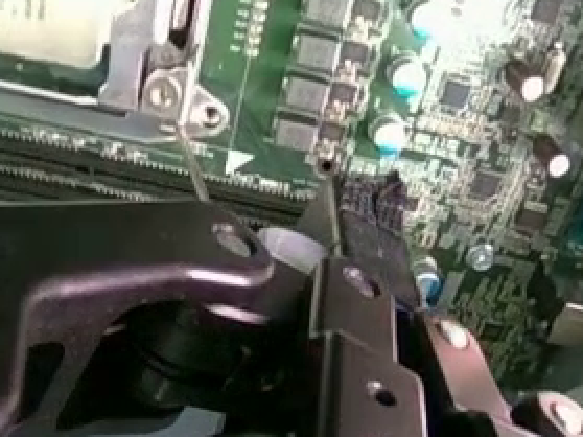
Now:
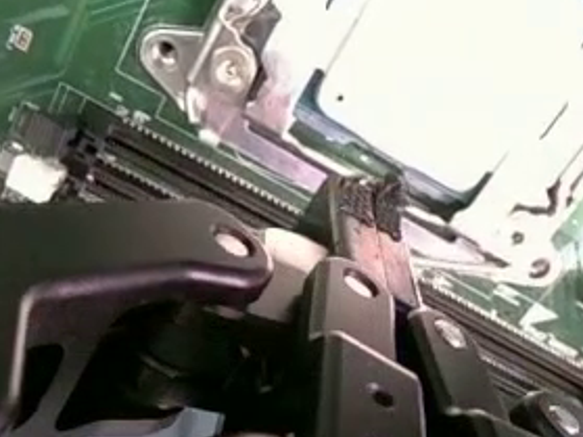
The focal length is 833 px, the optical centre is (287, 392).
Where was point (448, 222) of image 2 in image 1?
[98, 99]
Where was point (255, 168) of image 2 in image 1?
out of view
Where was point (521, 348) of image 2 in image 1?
[236, 195]
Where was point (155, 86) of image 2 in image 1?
out of view
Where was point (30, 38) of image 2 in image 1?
out of view
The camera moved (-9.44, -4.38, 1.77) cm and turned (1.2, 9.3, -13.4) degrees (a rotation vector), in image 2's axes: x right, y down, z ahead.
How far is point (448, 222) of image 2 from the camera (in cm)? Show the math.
In image 1: (98, 99)
Lens distortion: small
Without the rotation = (98, 99) rotated by (-1.2, -9.3, 13.4) degrees = (28, 53)
Disparity in x = 28 - 448 = -420 px
Pixels from centre = 28 - 287 = -259 px
Depth = (focal length * move right - pixels from centre * move ahead) / disparity = (833 * (-9.44) - (-259) * 1.77) / (-420) = (-7863.52 - (-458.43)) / (-420) = -7405.09 / (-420) = 17.6 cm
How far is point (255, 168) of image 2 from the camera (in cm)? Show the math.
In image 1: out of view, so can't triangulate
Depth by eye ≈ 17.4 cm
